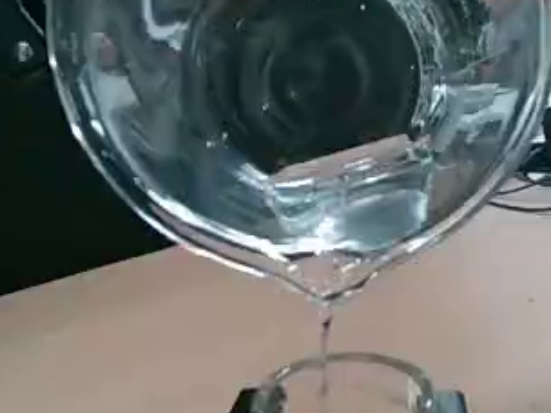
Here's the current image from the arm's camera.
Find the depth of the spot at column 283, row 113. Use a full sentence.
From the viewpoint of this photo, the spot at column 283, row 113 is 196 mm away.
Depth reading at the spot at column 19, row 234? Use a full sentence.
From the lens, the spot at column 19, row 234 is about 1346 mm away.
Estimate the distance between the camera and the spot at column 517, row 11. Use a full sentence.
The z-distance from the camera to the spot at column 517, row 11 is 167 mm.
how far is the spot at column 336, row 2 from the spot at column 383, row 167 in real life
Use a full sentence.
The distance separating the spot at column 383, row 167 and the spot at column 336, row 2 is roughly 48 mm.
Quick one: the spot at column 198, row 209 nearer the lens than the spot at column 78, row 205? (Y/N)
Y
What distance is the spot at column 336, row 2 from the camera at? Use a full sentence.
The camera sees the spot at column 336, row 2 at a depth of 192 mm.
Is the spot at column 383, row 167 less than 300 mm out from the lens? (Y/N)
Y
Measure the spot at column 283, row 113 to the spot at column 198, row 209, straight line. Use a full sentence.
Going straight from the spot at column 283, row 113 to the spot at column 198, row 209 covers 35 mm.
